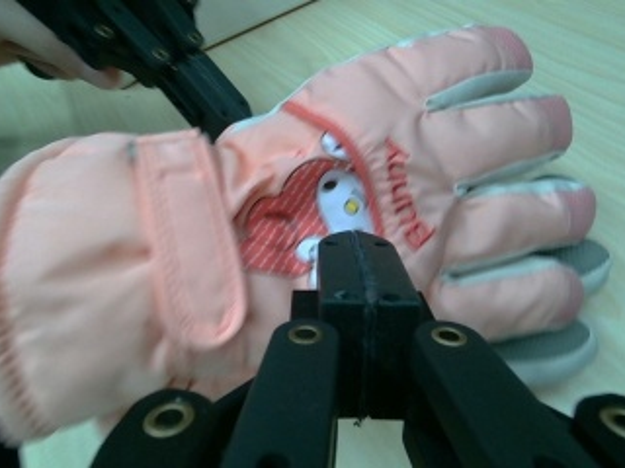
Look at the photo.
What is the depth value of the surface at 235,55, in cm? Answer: roughly 34.5 cm
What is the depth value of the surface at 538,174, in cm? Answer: roughly 22.7 cm
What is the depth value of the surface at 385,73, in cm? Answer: roughly 14.4 cm
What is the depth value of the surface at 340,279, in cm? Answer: roughly 8.2 cm
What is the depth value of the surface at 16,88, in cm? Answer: roughly 37.1 cm
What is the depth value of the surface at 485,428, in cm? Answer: roughly 4.9 cm
